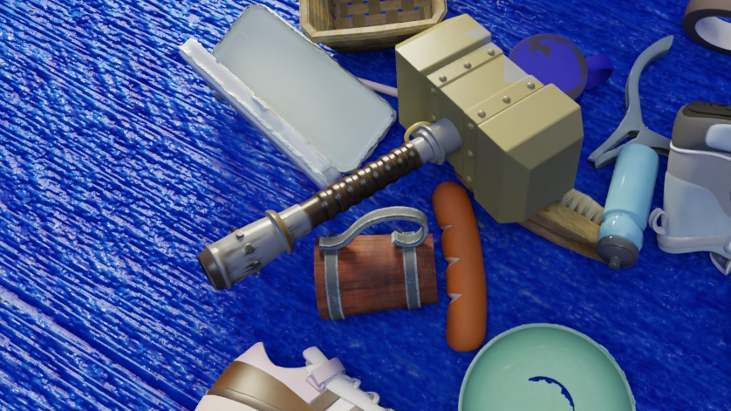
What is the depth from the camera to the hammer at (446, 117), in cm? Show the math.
Opposite edges: (478, 22), (221, 290)
True size across the line of sight ≈ 32.3 cm
Size in the image = √((478 - 221)² + (290 - 22)²) = 371 px
Focal length ≈ 800 px
Depth = focal length · true size / size in the image = 800 · 32.3 / 371 = 69.6 cm
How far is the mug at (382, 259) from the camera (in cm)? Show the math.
Opposite edges: (313, 263), (434, 263)
True size across the line of sight ≈ 11.5 cm
Size in the image = 434 - 313 = 121 px
Depth = focal length · true size / size in the image = 800 · 11.5 / 121 = 76.0 cm
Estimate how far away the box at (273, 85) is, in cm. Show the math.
Opposite edges: (229, 29), (366, 158)
True size across the line of sight ≈ 18.9 cm
Size in the image = √((366 - 229)² + (158 - 29)²) = 188 px
Depth = focal length · true size / size in the image = 800 · 18.9 / 188 = 80.4 cm
